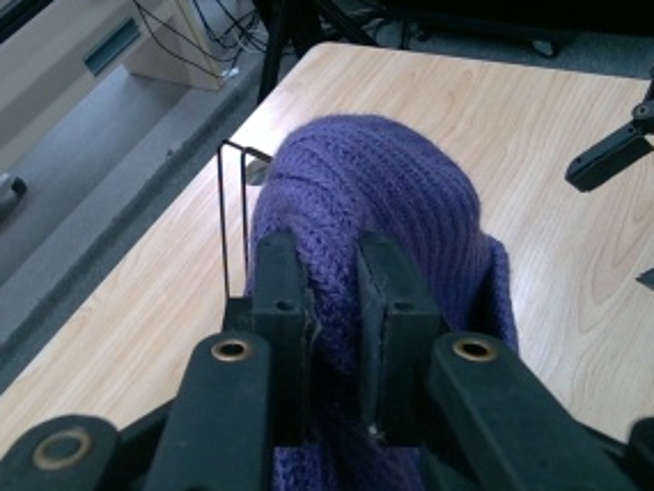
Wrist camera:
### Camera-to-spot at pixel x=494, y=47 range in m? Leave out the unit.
1.56

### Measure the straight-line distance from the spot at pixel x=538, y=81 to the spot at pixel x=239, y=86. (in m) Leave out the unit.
1.34

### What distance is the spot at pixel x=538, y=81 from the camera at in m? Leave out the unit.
0.57

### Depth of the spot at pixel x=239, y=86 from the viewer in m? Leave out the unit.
1.74

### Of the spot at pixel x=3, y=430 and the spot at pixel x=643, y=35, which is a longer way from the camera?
spot at pixel x=643, y=35

